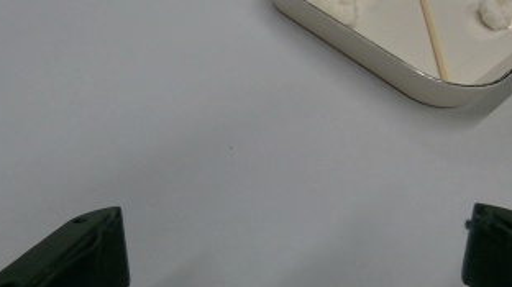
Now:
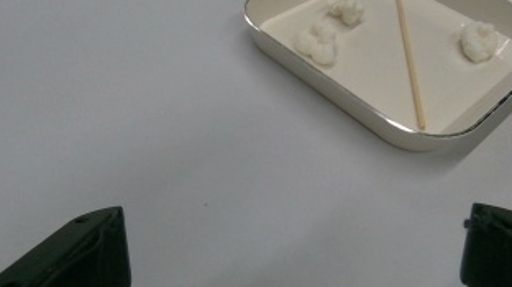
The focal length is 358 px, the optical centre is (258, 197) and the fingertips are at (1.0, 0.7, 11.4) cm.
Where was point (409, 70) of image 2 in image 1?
[429, 33]
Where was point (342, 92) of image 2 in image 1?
[366, 44]
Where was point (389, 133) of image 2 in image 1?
[414, 84]
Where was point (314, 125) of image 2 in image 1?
[336, 80]
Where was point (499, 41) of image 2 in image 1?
out of view
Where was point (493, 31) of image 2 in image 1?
[510, 1]
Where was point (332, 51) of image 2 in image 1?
[353, 12]
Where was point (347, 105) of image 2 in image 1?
[371, 59]
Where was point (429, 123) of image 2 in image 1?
[451, 79]
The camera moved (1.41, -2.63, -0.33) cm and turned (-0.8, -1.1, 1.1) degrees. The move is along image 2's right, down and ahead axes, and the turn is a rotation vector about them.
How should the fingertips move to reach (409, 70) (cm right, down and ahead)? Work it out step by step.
Match in image 1: (429, 33)
Lens distortion: small
With the camera's turn undone = (429, 33) rotated by (0.8, 1.1, -1.1) degrees = (435, 22)
Shift in y = 22 − 70 = -48 px
Pixels from centre = 22 − 197 = -175 px
Depth = (focal length × move down − pixels from centre × move ahead) ÷ shift = (358 × (-2.63) − (-175) × (-0.33)) ÷ (-48) = (-941.54 − 57.75) ÷ (-48) = -999.29 ÷ (-48) = 20.8 cm
Right of the camera = (x − centre x) × depth ÷ focal length = (409 − 258) × 20.8 ÷ 358 = 8.8 cm
Down from the camera = (y − centre y) × depth ÷ focal length = (70 − 197) × 20.8 ÷ 358 = -7.4 cm
Offset = (right, down, depth) − fingertips = (8.8, -7.4, 20.8) − (1.0, 0.7, 11.4) = (7.8, -8.1, 9.4) cm
Is that point where the fingertips would close? no
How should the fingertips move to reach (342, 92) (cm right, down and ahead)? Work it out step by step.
Match in image 1: (366, 44)
Lens distortion: small
With the camera's turn undone = (366, 44) rotated by (0.8, 1.1, -1.1) degrees = (371, 35)
Shift in y = 35 − 92 = -57 px
Pixels from centre = 35 − 197 = -162 px
Depth = (focal length × move down − pixels from centre × move ahead) ÷ shift = (358 × (-2.63) − (-162) × (-0.33)) ÷ (-57) = (-941.54 − 53.46) ÷ (-57) = -995 ÷ (-57) = 17.5 cm
Right of the camera = (x − centre x) × depth ÷ focal length = (342 − 258) × 17.5 ÷ 358 = 4.1 cm
Down from the camera = (y − centre y) × depth ÷ focal length = (92 − 197) × 17.5 ÷ 358 = -5.1 cm
Offset = (right, down, depth) − fingertips = (4.1, -5.1, 17.5) − (1.0, 0.7, 11.4) = (3.1, -5.8, 6.1) cm
Is that point where the fingertips would close? no
